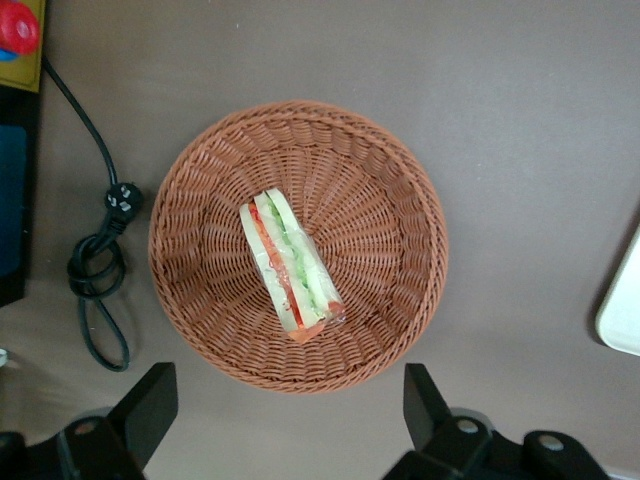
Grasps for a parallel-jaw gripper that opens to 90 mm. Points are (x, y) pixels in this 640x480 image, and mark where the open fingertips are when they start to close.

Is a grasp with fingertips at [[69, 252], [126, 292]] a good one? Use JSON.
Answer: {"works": true}

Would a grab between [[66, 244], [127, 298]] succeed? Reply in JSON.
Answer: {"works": true}

